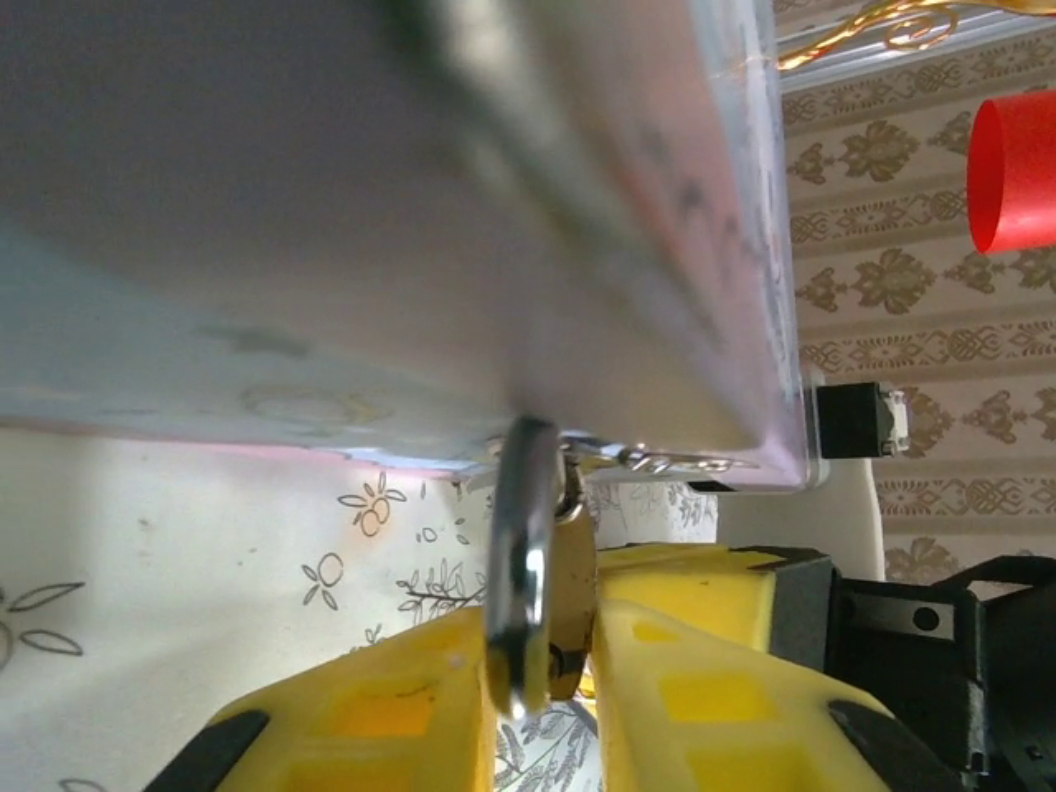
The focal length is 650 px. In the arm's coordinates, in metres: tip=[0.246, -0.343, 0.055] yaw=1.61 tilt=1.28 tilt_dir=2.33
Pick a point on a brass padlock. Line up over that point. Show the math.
Brass padlock: pixel (573, 586)
Going straight down, the gripper lands at: (330, 622)
Offset right in the image ≈ -0.003 m
Offset up in the image ≈ 0.006 m
Image right, in the arm's axes = (cos(yaw), sin(yaw)) = (cos(1.61), sin(1.61)) = (-0.039, 0.999)
Image up, in the arm's axes = (-sin(yaw), cos(yaw)) = (-0.999, -0.039)
Move = offset right · image right + offset up · image up = -0.003 · (-0.039, 0.999) + 0.006 · (-0.999, -0.039) = (-0.006, -0.003) m
New position = tip + move = (0.246, -0.343) + (-0.006, -0.003) = (0.240, -0.346) m
Length of the move = √((-0.006)² + (-0.003)²) = 0.007 m
Lined up before the move (within 0.02 m)? 0.007 < 0.02, so yes
